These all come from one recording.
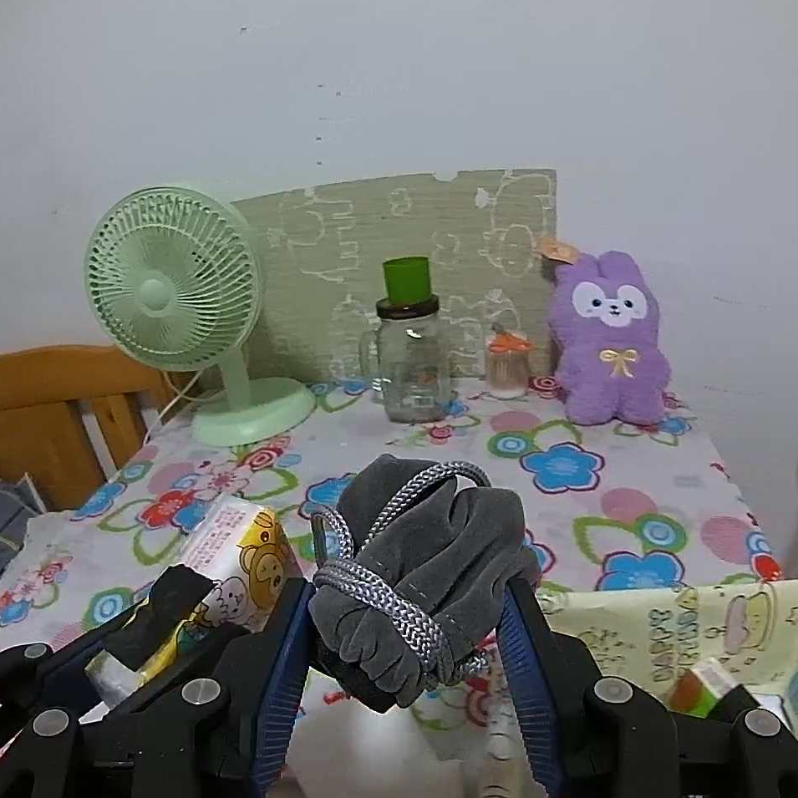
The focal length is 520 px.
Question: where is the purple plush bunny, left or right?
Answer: Right

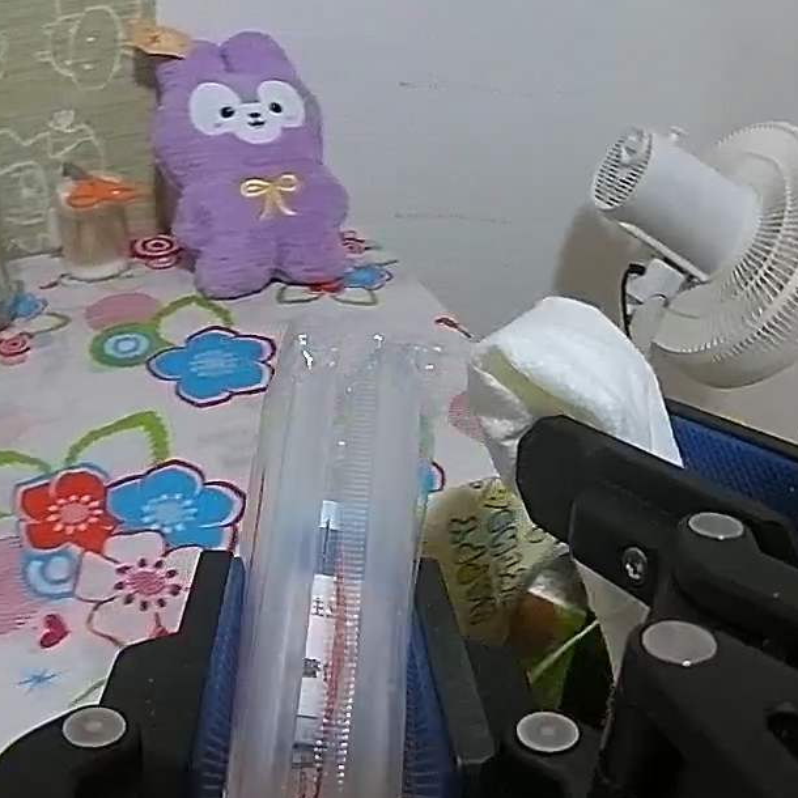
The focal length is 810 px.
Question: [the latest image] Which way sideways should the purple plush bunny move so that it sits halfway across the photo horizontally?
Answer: Right

